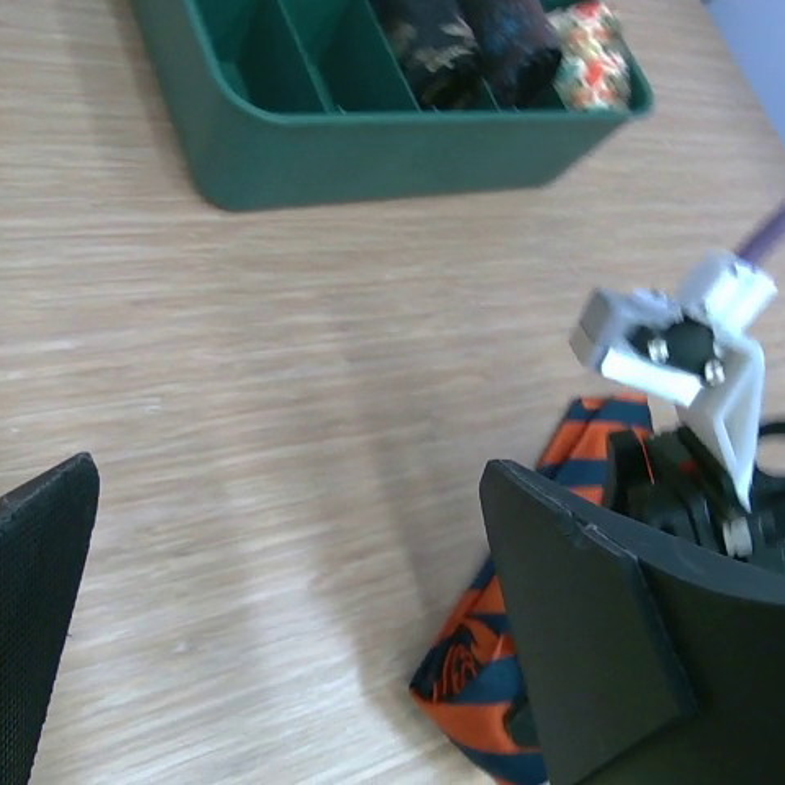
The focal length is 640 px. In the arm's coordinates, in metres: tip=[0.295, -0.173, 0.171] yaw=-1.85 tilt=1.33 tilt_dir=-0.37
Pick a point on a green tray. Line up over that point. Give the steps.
Green tray: pixel (309, 97)
Going straight down, the gripper lands at: (175, 577)
Gap right in the picture ≈ 0.038 m
Gap up in the picture ≈ 0.238 m
Picture right, in the arm's axes = (cos(yaw), sin(yaw)) = (cos(-1.85), sin(-1.85)) = (-0.276, -0.961)
Picture up, in the arm's axes = (-sin(yaw), cos(yaw)) = (0.961, -0.276)
Move = gap right × picture right + gap up × picture up = 0.038 × (-0.276, -0.961) + 0.238 × (0.961, -0.276) = (0.218, -0.102) m
Target = tip + move = (0.295, -0.173) + (0.218, -0.102) = (0.513, -0.275) m
Length of the move = √(0.218² + (-0.102)²) = 0.241 m
Already lined up (within 0.02 m)? 0.241 ≥ 0.02, so no
